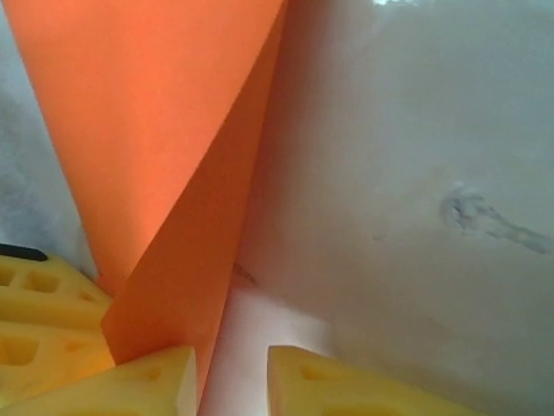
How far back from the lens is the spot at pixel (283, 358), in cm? 8.5 centimetres
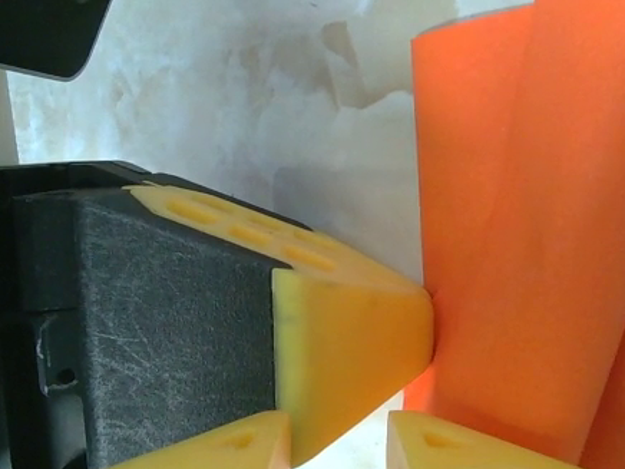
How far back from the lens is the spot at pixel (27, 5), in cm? 9.3 centimetres
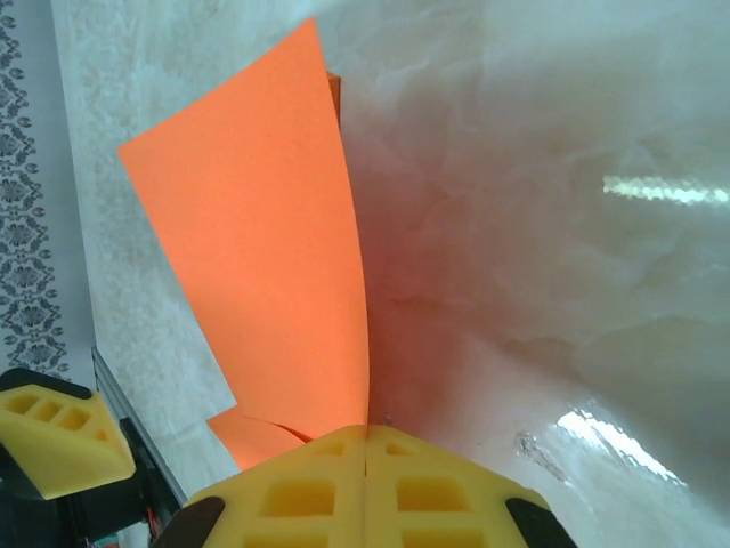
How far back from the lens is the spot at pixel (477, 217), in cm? 11.2 centimetres
